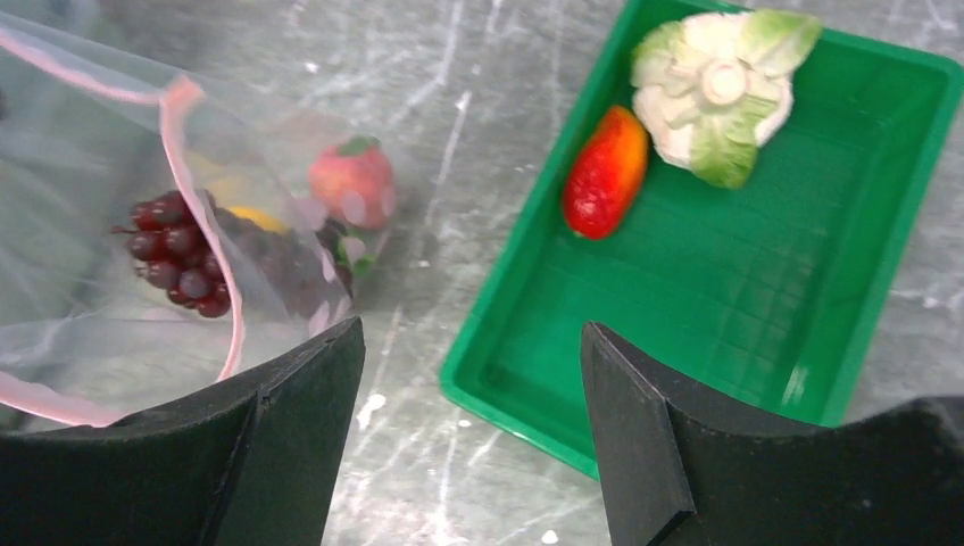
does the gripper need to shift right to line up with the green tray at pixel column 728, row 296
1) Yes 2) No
1

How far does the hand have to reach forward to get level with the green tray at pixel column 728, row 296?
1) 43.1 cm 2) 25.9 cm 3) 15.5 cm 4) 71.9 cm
3

